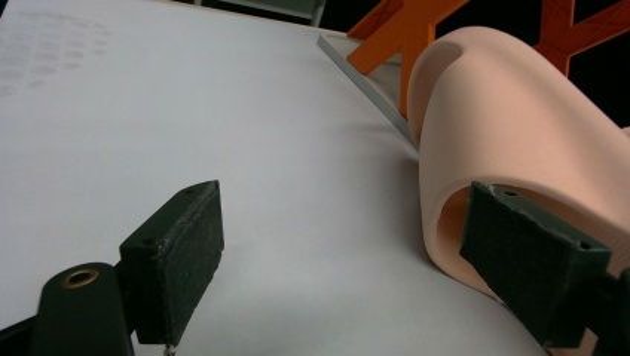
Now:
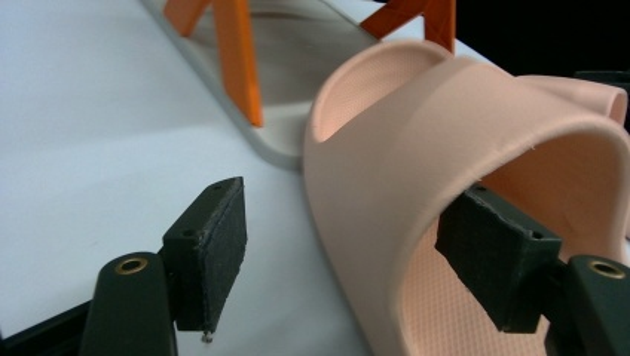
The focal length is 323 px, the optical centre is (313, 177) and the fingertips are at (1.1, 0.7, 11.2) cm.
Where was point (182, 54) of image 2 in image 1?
[359, 87]
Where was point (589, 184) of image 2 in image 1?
out of view
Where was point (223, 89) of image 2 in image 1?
[399, 113]
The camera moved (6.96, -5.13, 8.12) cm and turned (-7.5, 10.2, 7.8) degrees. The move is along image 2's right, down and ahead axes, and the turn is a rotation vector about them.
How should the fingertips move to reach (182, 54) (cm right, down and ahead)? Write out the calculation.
Same point in image 1: (359, 87)
Lens distortion: small
Without the rotation = (359, 87) rotated by (7.5, -10.2, -7.8) degrees = (286, 38)
Shift in x = 286 - 182 = 104 px
Pixels from centre = 286 - 313 = -27 px
Depth = (focal length * move right - pixels from centre * move ahead) / shift = (323 * 6.96 - (-27) * 8.12) / 104 = (2248.08 - (-219.24)) / 104 = 2467.32 / 104 = 23.7 cm
Right of the camera ~ -9.8 cm
Down from the camera ~ -9.2 cm
Offset = (right, down, depth) - fingertips = (-9.8, -9.2, 23.7) - (1.1, 0.7, 11.2) = (-10.9, -9.9, 12.5) cm
Between the fingers? no
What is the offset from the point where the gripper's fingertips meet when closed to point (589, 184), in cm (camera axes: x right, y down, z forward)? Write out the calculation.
Same point in image 1: out of view, so can't triangulate
Depth by eye ~ 12.5 cm
Right of the camera = (x - centre x) * depth / focal length = (589 - 313) * 12.5 / 323 = 10.7 cm
Down from the camera = (y - centre y) * depth / focal length = (184 - 177) * 12.5 / 323 = 0.3 cm
Offset = (right, down, depth) - fingertips = (10.7, 0.3, 12.5) - (1.1, 0.7, 11.2) = (9.6, -0.4, 1.3) cm
Between the fingers? no
